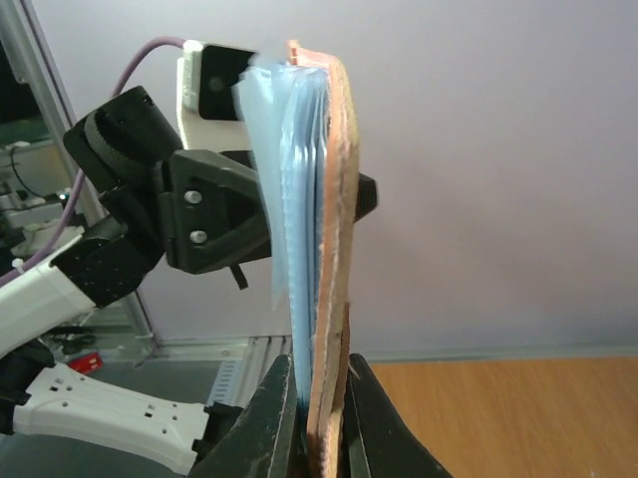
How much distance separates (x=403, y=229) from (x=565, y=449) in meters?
0.39

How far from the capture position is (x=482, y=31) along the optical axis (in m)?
0.51

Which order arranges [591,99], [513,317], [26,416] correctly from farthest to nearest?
[513,317]
[591,99]
[26,416]

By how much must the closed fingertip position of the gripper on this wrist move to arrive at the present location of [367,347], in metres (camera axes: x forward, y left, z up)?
(0.684, -0.101, -0.187)

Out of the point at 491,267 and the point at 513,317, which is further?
the point at 513,317

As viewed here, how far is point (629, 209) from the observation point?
2.014 feet

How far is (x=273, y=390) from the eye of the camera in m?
0.07

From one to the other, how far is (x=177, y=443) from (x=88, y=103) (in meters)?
0.50

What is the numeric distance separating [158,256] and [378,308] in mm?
504

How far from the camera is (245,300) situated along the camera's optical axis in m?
0.76

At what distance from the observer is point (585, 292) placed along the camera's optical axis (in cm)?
69.1

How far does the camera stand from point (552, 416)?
0.58m

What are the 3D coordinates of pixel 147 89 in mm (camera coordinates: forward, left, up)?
(578, 251, 219)

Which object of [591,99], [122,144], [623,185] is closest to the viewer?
[122,144]

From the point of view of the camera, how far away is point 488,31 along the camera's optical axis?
0.51m

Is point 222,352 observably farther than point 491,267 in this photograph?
Yes

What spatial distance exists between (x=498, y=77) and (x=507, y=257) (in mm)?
298

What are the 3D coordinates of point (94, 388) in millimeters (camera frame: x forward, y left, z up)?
(433, 248, -171)

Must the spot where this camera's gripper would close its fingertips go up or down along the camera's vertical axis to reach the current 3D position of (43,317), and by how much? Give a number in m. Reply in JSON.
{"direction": "down", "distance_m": 0.037}

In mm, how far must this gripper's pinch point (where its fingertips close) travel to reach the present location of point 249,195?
104

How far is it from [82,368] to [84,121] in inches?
26.05

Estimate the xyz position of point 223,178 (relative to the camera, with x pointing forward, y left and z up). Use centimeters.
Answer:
(18.4, 4.3, 2.7)

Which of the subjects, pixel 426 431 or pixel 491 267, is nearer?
pixel 426 431

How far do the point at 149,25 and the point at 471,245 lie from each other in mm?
594

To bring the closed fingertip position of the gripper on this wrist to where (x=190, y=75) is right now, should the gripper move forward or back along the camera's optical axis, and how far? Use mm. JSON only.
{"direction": "forward", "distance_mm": 120}

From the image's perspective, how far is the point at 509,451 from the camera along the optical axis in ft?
1.78

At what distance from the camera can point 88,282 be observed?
0.31 m
